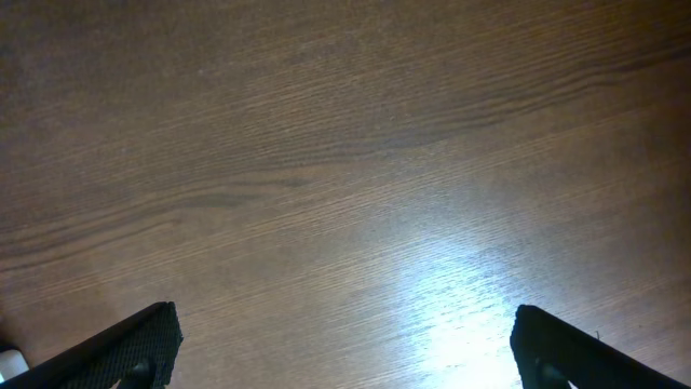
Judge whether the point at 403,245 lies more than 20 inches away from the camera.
no

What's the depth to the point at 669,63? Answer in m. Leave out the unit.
0.284

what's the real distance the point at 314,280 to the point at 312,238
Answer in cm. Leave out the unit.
3.5

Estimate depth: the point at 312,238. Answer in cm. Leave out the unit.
27.6

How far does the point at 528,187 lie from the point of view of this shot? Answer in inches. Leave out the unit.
11.4

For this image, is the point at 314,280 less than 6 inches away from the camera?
no

